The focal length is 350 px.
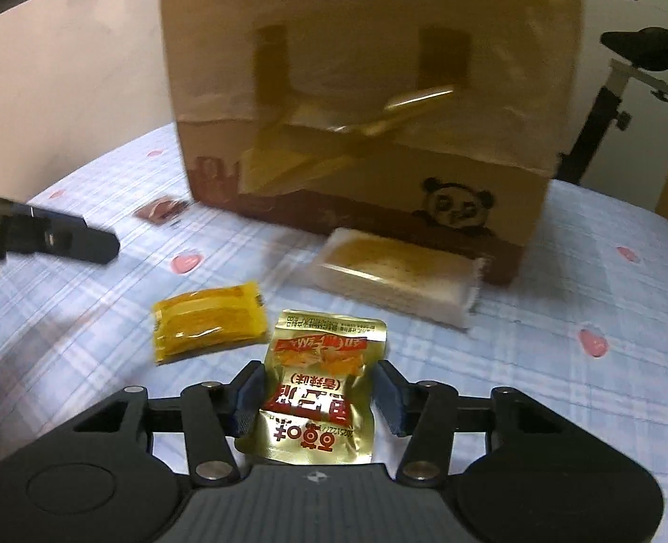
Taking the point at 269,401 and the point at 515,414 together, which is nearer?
the point at 515,414

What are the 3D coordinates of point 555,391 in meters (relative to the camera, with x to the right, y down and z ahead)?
(0.124, 0.065, 0.158)

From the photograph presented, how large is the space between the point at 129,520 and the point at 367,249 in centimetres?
20.5

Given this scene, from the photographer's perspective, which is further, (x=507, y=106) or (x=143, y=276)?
(x=143, y=276)

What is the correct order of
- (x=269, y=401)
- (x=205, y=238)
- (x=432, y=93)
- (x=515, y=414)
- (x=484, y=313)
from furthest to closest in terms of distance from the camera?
(x=205, y=238) → (x=484, y=313) → (x=432, y=93) → (x=269, y=401) → (x=515, y=414)

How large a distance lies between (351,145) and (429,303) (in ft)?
0.342

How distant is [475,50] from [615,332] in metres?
0.204

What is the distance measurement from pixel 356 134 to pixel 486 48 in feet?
0.293

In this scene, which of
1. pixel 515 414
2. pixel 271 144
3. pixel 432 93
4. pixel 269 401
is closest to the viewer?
pixel 515 414

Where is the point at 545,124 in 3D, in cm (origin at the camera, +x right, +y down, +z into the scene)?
(11.5, -8.0, 15.3)

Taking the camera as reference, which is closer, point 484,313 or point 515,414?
point 515,414

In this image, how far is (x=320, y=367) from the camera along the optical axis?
0.447 ft

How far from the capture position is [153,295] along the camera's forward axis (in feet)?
0.721

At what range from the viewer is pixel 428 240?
0.760 ft

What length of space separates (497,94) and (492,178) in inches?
1.99

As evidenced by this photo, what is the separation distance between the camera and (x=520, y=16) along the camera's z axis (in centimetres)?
12.3

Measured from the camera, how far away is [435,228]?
8.82 inches

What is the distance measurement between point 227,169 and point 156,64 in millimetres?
953

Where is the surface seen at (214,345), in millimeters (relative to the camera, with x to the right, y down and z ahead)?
(-67, 42, 188)

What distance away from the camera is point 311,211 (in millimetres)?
262

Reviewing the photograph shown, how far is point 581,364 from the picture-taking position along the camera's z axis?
0.558ft

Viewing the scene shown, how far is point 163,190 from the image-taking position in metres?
0.347

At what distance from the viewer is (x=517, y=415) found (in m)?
0.072
